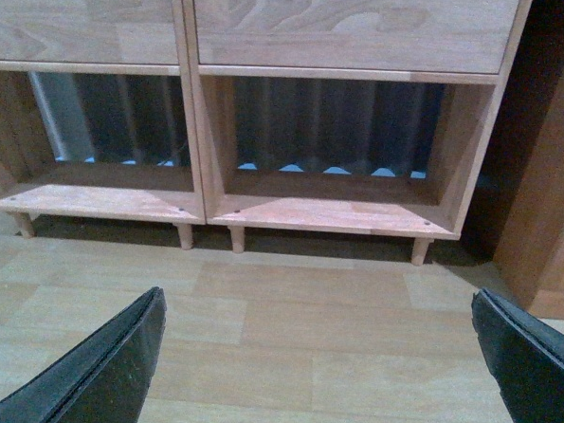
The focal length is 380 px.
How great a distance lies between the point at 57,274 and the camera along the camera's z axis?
90.0 cm

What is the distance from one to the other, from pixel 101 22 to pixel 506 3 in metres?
0.72

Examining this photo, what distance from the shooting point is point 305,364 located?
0.70 m

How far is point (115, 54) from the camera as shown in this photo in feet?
2.43

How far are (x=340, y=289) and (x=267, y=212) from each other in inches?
10.31

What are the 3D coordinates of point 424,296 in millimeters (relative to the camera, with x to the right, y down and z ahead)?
(325, 194, 854)

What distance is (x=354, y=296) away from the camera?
0.85 meters

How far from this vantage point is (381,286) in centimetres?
87.7

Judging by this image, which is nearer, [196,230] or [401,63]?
[401,63]

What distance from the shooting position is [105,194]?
3.354 feet

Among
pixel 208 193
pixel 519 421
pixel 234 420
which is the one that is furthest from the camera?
pixel 208 193

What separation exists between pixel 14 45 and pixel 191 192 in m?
0.49

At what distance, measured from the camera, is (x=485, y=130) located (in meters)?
0.74

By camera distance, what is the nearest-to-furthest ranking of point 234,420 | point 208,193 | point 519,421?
1. point 519,421
2. point 234,420
3. point 208,193

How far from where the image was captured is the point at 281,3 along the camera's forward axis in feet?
2.17

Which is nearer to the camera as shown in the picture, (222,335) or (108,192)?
(222,335)

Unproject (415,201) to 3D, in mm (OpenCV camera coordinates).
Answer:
(355, -26, 998)

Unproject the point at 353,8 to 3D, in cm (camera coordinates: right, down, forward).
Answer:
(12.3, -35.0, 64.9)

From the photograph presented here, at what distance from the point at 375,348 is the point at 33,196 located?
0.94 meters

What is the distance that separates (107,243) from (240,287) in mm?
399

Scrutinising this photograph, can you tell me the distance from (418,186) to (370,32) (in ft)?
1.66

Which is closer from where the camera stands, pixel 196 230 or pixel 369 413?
pixel 369 413

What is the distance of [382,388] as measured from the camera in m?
0.66
